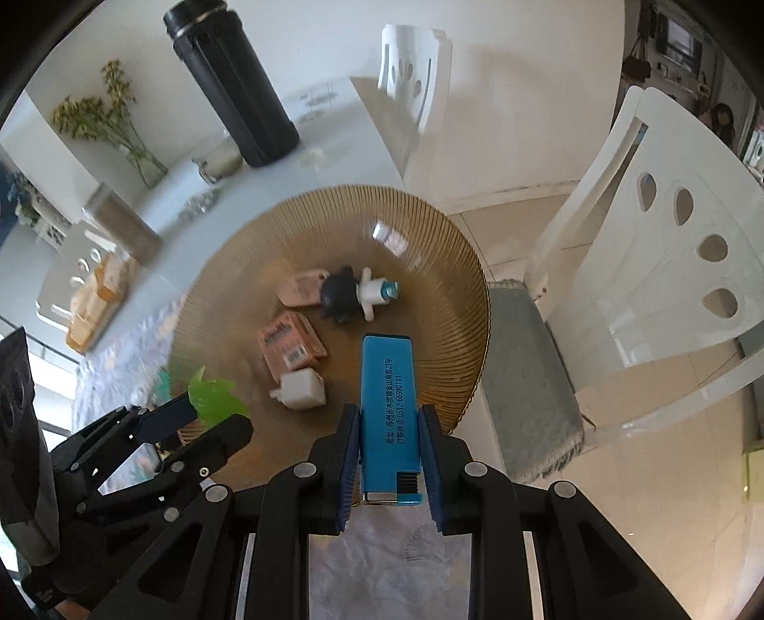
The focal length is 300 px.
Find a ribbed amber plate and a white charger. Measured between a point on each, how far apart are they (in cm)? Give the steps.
Ribbed amber plate: pixel (388, 231), depth ≈ 23.9 cm
White charger: pixel (301, 390), depth ≈ 22.1 cm
Offset across the image ≈ 14.9 cm
Depth offset = 23.9 - 22.1 = 1.8 cm
Straight-line distance = sqrt(offset across the image^2 + depth offset^2) = sqrt(14.9^2 + 1.8^2) = 15.0 cm
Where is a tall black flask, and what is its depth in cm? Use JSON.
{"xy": [256, 123], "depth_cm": 34.5}
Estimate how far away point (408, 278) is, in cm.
24.0
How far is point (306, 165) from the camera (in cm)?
40.4
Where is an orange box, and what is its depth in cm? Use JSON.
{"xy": [290, 345], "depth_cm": 24.5}
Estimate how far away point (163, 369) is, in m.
0.298
